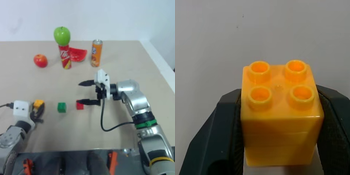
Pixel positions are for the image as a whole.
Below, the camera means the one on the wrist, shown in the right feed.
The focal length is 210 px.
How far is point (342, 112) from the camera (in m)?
0.07
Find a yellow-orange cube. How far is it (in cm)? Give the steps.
Pixel: (281, 115)
Edge pixels: (240, 114), (323, 112)
Apparent span = √((323 − 240)² + (114 − 112)²) = 83 px
Actual span ≈ 3.1 cm
Depth = focal length × actual span ÷ apparent span = 210 × 3.1 ÷ 83 = 7.8 cm
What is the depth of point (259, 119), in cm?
7.5
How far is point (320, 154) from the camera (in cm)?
8.4
